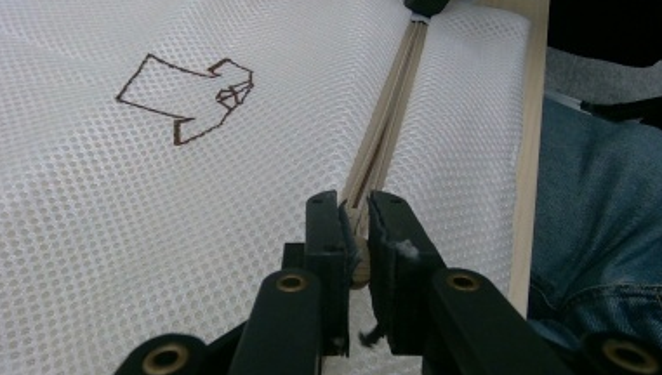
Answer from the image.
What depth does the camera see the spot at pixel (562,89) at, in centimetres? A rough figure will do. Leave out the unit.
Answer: 139
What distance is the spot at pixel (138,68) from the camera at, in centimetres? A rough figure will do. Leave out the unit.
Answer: 20
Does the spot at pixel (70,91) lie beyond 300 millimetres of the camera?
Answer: no
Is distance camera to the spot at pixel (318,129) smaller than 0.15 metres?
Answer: no
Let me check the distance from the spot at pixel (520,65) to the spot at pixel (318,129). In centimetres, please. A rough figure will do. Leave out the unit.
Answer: 15
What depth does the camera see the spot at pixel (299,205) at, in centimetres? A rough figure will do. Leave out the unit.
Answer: 17
